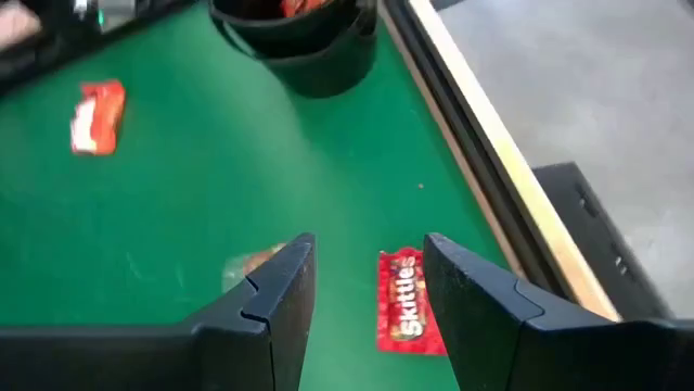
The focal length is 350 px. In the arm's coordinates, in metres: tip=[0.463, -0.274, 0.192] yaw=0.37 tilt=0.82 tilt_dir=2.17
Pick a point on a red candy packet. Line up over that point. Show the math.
Red candy packet: pixel (408, 335)
Going straight down, the gripper lands at: (415, 312)
Gap right in the image ≈ -0.007 m
Gap up in the image ≈ -0.015 m
Image right, in the arm's axes = (cos(yaw), sin(yaw)) = (cos(0.37), sin(0.37)) = (0.932, 0.362)
Image up, in the arm's axes = (-sin(yaw), cos(yaw)) = (-0.362, 0.932)
Move = gap right * image right + gap up * image up = -0.007 * (0.932, 0.362) + (-0.015) * (-0.362, 0.932) = (-0.001, -0.017) m
New position = tip + move = (0.463, -0.274) + (-0.001, -0.017) = (0.462, -0.291) m
Distance to move = sqrt((-0.001)^2 + (-0.017)^2) = 0.017 m
Already lined up (within 0.02 m)? 0.017 < 0.02, so yes
